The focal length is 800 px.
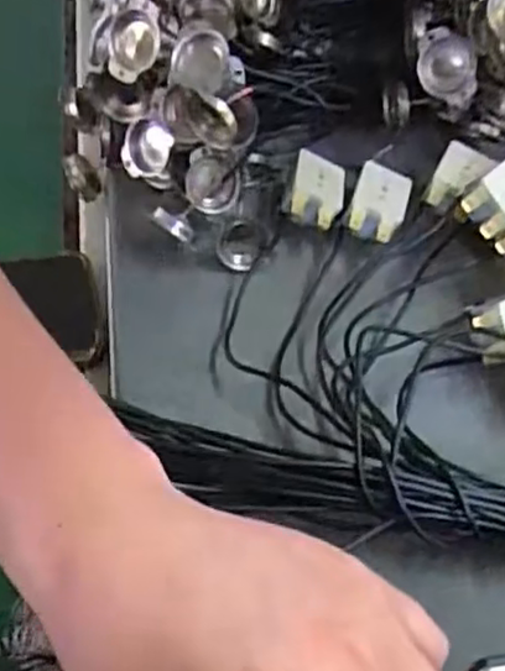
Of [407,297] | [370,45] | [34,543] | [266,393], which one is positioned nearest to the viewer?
[34,543]

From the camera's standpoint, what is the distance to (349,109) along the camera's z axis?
0.500m

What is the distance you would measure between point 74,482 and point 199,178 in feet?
0.795

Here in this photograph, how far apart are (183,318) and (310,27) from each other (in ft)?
0.655

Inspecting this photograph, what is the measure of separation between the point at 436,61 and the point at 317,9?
7.6 centimetres

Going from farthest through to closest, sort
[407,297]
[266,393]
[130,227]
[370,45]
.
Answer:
1. [370,45]
2. [130,227]
3. [407,297]
4. [266,393]

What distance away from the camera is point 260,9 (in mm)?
434

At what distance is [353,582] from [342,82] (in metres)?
0.365

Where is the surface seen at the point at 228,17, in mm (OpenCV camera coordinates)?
(-12, -161, 427)

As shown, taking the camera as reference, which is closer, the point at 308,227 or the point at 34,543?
the point at 34,543

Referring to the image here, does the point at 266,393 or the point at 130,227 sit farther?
the point at 130,227

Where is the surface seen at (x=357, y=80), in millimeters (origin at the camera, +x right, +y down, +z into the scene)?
(64, -154, 507)

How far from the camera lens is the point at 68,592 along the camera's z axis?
0.206 m

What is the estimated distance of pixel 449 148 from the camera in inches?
17.49

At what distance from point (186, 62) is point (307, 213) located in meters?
0.094

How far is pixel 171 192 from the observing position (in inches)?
17.50

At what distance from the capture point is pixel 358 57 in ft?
1.640

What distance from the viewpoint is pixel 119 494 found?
0.224 meters

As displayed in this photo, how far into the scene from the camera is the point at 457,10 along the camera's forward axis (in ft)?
1.581

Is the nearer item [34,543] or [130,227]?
[34,543]

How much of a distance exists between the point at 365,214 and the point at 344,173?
0.112 feet

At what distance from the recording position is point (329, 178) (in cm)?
43.3

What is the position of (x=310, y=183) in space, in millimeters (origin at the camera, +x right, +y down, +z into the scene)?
(30, -78, 425)
